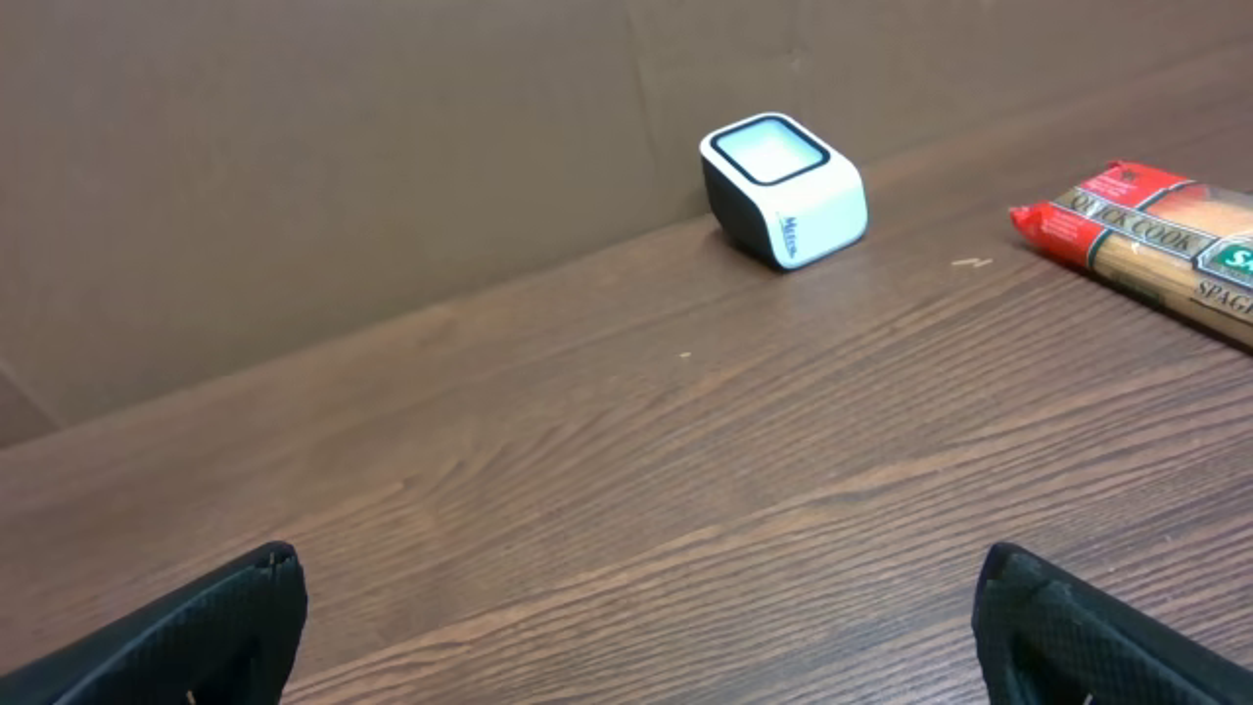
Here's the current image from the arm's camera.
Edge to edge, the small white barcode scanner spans 113 mm.
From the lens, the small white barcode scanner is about 475 mm away.
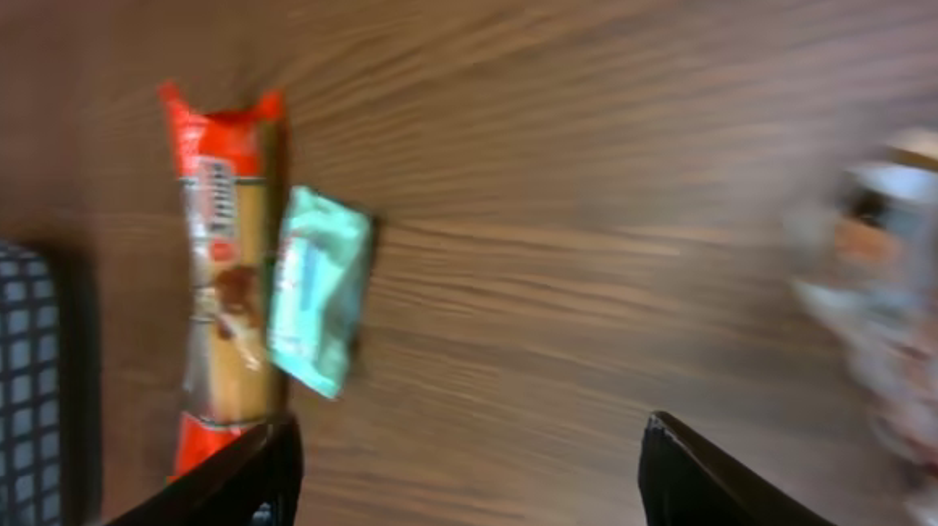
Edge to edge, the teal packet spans 61 mm.
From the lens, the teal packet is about 344 mm away.
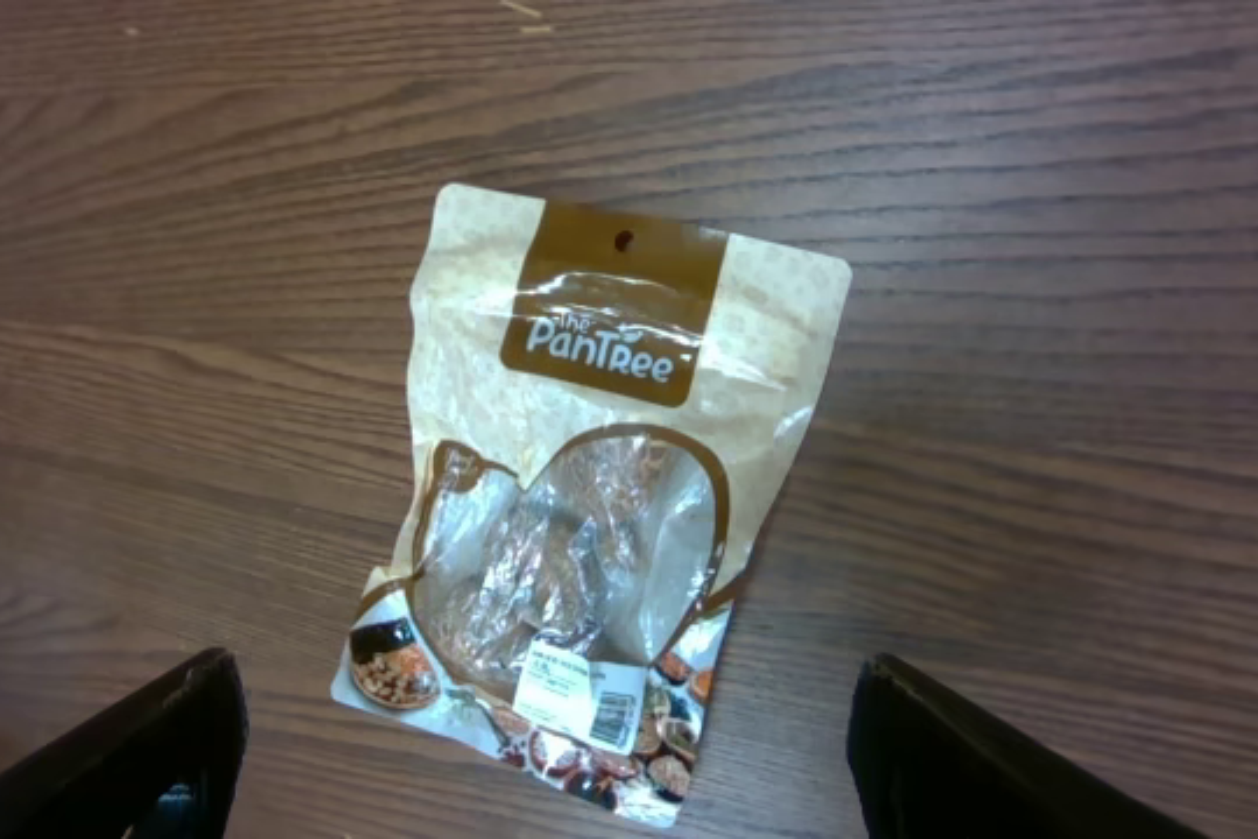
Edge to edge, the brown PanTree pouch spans 141 mm.
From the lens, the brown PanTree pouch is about 272 mm away.
